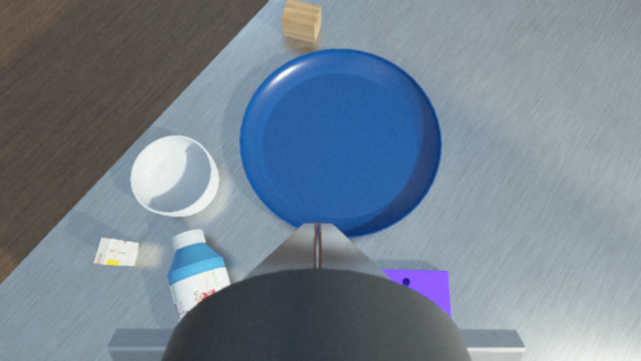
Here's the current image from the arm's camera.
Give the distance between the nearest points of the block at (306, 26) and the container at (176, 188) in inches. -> 7.0 in
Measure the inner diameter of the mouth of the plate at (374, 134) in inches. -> 8.7 in
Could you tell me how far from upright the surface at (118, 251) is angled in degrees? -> 0°
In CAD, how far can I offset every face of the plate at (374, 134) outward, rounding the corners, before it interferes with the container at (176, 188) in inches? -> 1.1 in
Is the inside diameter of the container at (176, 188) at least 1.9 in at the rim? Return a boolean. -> true
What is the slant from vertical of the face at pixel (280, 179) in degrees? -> 90°
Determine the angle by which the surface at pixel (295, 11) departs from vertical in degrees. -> 90°
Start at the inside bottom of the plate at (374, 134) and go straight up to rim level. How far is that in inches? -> 0.7 in
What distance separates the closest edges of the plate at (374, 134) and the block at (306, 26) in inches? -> 1.1 in
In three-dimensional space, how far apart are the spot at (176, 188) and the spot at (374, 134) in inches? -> 9.1 in
